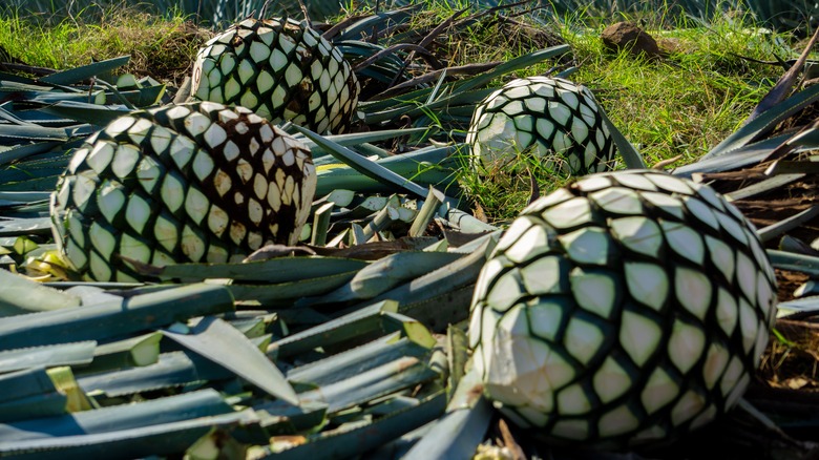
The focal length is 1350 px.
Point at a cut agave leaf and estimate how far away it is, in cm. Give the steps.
Position in the image: (265, 269)
Edge pixels: (155, 273), (368, 263)
Span in the image = sqrt((368 - 155)**2 + (273 - 263)**2) = 213 px
Physical span ~ 45.3 cm
Distance = focal length * physical span / span in the image = 1350 * 45.3 / 213 = 287.1 cm
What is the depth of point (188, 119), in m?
3.142
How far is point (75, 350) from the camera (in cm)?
261.3
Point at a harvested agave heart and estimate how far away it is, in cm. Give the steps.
Position in the image: (623, 311)
Edge pixels: (476, 368), (765, 254)
Span in the image = sqrt((765 - 476)**2 + (368 - 254)**2) = 311 px
Physical span ~ 56.0 cm
Distance = focal length * physical span / span in the image = 1350 * 56.0 / 311 = 243.1 cm
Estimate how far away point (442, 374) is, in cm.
260.2
